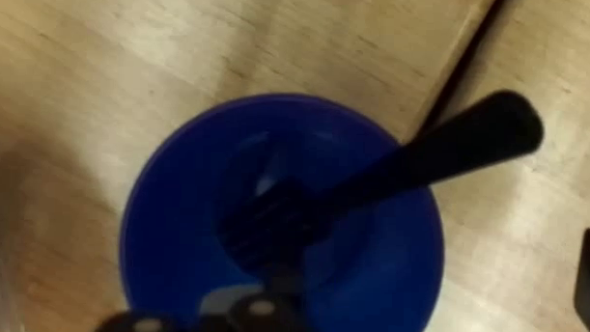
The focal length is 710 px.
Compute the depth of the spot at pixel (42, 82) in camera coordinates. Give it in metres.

approx. 0.274 m

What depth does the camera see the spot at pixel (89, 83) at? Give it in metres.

approx. 0.273 m

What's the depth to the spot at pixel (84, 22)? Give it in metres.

approx. 0.272 m

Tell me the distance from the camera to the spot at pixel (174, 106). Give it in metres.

approx. 0.272 m

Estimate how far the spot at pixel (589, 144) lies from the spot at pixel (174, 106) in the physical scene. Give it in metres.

approx. 0.159 m

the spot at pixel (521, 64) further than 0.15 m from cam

yes

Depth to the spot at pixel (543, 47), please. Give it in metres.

approx. 0.266 m

